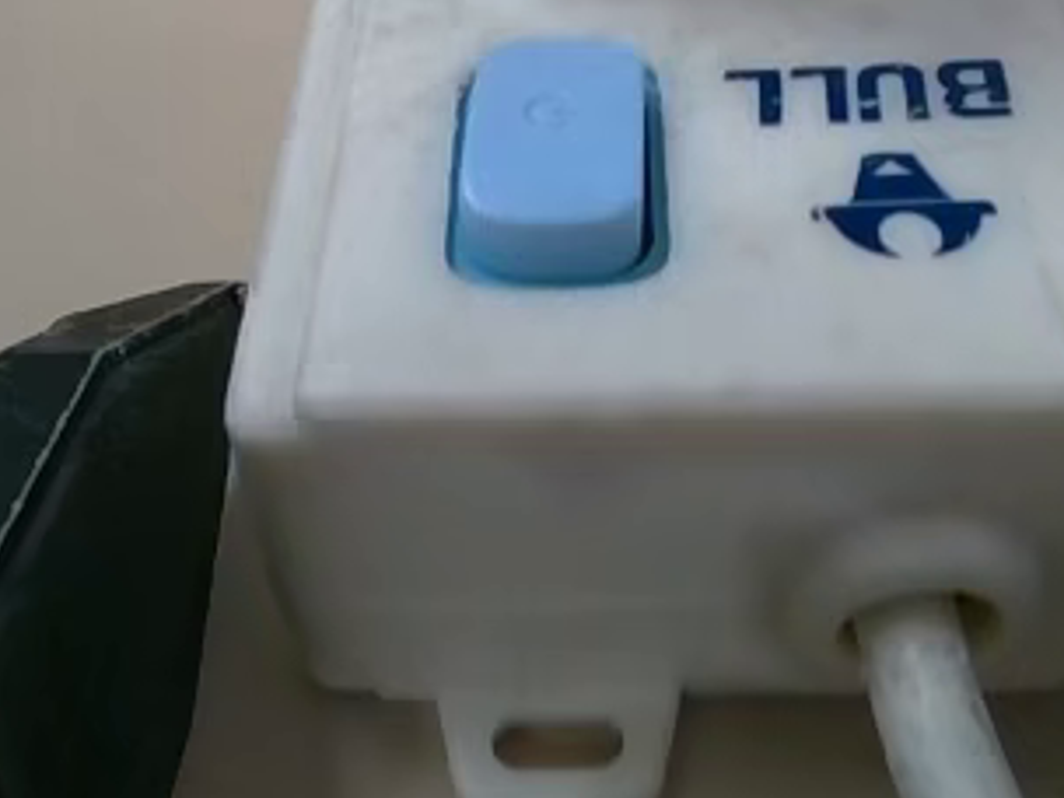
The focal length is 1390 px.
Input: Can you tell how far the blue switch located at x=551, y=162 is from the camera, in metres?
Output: 0.078 metres
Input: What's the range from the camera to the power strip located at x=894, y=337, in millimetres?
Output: 73 millimetres
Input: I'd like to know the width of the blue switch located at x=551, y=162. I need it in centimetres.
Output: 1.1 centimetres
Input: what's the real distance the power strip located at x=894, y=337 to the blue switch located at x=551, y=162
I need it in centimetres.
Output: 2.1 centimetres
